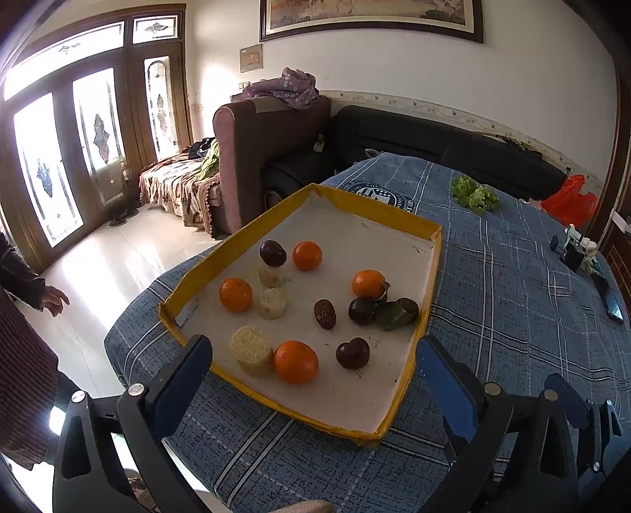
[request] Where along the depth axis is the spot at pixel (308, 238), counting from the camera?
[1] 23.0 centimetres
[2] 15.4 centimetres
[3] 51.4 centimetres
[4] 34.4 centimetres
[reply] 4
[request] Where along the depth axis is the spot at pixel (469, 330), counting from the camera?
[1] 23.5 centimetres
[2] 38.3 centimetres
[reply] 1
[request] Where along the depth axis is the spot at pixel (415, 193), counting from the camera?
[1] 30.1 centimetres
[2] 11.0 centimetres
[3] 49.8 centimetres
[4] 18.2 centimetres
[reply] 3
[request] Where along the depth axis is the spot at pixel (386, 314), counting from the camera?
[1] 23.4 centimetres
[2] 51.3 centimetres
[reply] 1
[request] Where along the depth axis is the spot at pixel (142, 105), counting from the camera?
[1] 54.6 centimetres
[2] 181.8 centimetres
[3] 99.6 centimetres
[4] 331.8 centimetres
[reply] 2
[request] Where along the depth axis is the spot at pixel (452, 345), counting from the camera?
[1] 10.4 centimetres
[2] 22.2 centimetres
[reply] 2
